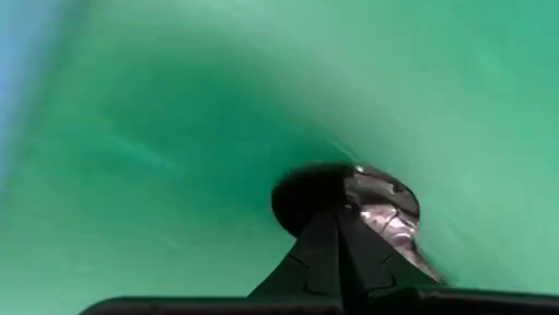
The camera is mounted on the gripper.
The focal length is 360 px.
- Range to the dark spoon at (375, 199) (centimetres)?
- Around 11.5 cm.
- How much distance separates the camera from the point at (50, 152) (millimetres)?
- Around 101 mm.
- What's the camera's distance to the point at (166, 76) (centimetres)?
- Around 9.9 cm.
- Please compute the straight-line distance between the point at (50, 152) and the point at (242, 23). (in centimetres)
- Around 6.4 cm.
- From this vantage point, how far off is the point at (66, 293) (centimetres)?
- Around 11.2 cm.
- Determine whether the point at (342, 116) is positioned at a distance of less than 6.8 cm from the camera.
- No.
